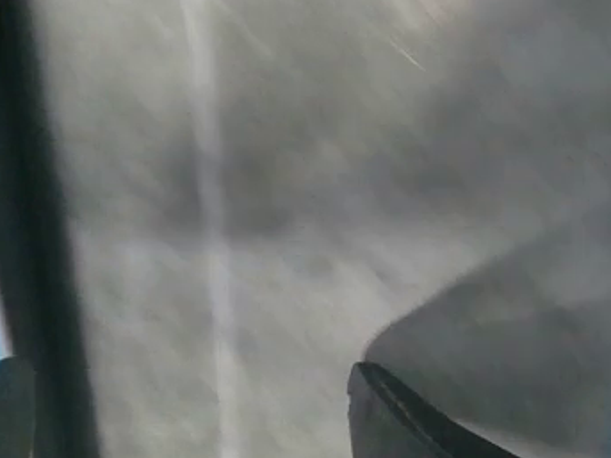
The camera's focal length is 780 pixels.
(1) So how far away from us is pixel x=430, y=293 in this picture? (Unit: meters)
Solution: 0.138 m from the camera.
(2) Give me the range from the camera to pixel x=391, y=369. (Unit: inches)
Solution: Approximately 5.8 in.
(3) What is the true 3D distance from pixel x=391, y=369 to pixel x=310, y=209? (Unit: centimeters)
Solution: The distance is about 3.4 cm.
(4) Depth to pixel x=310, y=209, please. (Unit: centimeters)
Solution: It's roughly 14.3 cm from the lens.
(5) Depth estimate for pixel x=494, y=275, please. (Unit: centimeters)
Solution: Its depth is about 13.1 cm.
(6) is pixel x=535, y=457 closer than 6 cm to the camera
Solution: no
